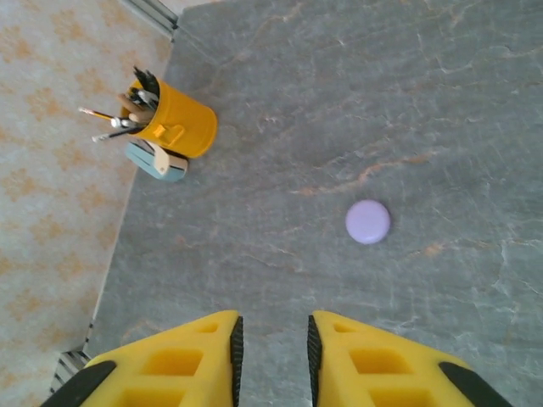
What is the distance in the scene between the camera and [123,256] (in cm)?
62.0

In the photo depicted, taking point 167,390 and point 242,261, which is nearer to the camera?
point 167,390

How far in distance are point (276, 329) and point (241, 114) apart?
32.2 centimetres

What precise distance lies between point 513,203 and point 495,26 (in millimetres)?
190

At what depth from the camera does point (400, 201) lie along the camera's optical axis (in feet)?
1.208

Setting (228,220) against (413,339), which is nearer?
(413,339)

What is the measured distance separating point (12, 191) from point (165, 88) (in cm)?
33.4

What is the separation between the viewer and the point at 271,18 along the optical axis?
20.69 inches

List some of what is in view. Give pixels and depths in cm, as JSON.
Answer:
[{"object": "grey table", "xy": [382, 102], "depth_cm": 40.1}, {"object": "lilac round case", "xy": [367, 222], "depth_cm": 36.3}]

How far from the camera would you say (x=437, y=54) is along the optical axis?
37.5cm

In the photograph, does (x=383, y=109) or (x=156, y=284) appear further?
(x=156, y=284)

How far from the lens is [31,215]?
0.584 metres

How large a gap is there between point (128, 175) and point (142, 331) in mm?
334

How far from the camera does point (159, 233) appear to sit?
578mm

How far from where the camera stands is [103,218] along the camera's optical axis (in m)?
0.692

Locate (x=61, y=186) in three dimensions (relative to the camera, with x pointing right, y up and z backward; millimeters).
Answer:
(-398, 27, -613)

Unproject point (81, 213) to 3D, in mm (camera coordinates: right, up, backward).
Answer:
(-383, -25, -653)

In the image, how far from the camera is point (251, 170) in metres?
0.491
